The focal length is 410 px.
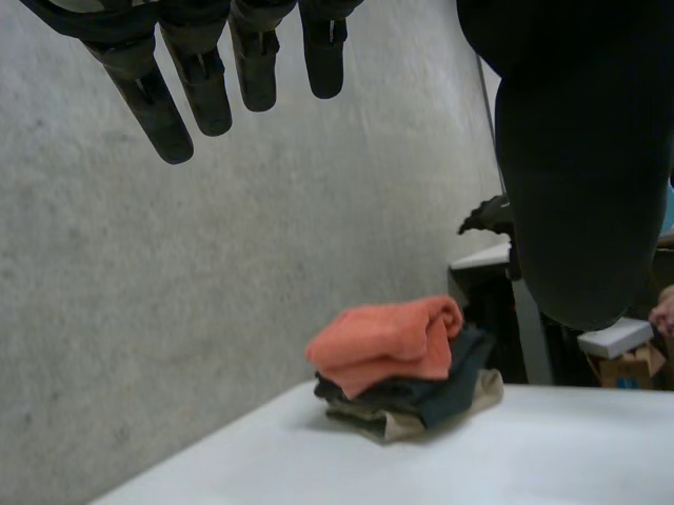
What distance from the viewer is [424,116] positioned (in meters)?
1.829

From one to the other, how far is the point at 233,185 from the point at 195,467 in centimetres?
55.7

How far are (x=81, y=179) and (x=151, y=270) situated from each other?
0.185 metres

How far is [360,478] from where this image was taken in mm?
525

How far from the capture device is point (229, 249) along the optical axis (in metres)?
0.879

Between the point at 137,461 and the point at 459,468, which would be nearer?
the point at 459,468

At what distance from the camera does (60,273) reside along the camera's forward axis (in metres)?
0.620

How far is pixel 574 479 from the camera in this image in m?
0.438

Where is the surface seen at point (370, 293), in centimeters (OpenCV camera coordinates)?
(9.9, 11.4, 128.3)

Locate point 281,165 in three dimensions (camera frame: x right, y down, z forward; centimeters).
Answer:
(-14.2, -22.9, 104.5)

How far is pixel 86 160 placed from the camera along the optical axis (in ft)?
2.207

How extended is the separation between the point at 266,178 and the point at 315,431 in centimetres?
58.8

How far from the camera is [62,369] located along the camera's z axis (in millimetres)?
605

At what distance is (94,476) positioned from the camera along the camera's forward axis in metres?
0.617

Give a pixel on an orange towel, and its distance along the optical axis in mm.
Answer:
(389, 341), 568 mm

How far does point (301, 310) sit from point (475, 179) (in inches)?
63.53

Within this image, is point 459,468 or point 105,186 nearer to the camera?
point 459,468

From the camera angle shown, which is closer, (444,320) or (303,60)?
(444,320)
